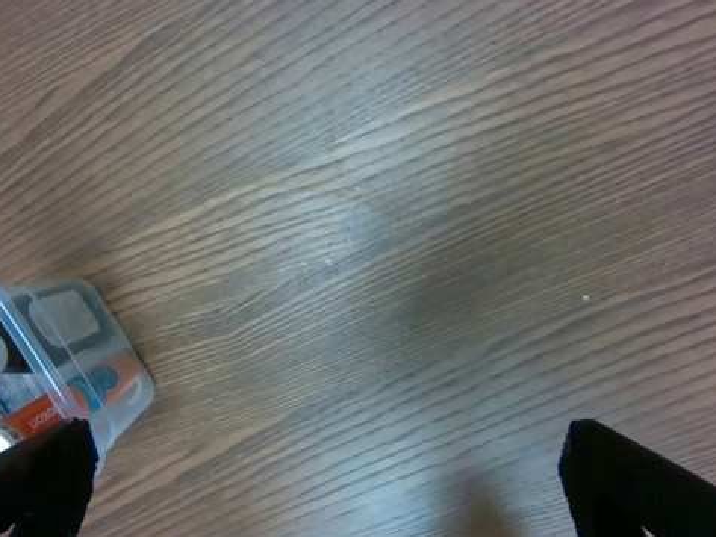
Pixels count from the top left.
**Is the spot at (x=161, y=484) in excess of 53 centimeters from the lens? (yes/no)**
No

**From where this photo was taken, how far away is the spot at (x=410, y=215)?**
Roughly 33.2 centimeters

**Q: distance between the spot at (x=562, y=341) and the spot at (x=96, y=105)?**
Roughly 36.3 centimeters

